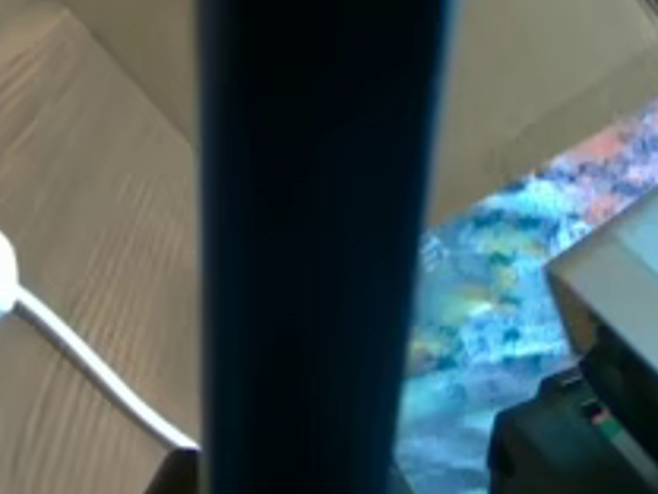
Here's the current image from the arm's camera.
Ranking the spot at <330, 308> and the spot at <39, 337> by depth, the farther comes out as the spot at <39, 337>.
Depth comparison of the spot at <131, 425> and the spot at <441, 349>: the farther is the spot at <441, 349>.
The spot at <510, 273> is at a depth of 112 centimetres.
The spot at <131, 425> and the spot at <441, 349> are 52 centimetres apart.
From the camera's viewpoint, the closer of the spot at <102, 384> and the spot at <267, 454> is the spot at <267, 454>.
